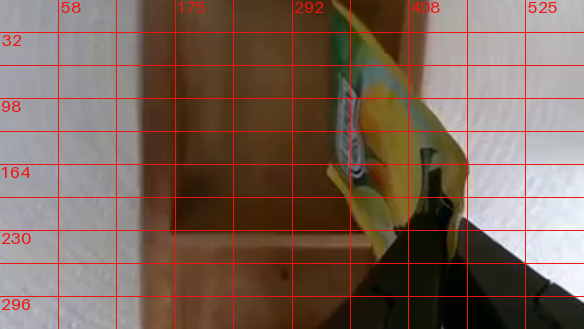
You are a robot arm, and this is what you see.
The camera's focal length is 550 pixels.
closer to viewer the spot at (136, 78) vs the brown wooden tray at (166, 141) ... brown wooden tray at (166, 141)
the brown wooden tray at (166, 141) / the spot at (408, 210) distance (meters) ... 0.079
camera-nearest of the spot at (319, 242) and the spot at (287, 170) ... spot at (319, 242)
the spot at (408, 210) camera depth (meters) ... 0.110
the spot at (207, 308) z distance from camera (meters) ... 0.210
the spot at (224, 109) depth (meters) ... 0.197
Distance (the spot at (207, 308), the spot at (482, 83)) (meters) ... 0.136
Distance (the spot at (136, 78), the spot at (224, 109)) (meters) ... 0.032
